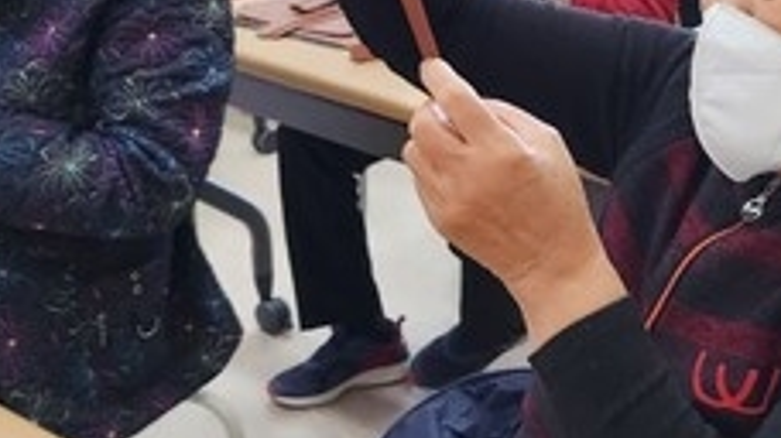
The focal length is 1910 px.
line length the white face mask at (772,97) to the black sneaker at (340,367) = 126 centimetres
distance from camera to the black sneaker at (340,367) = 233 centimetres
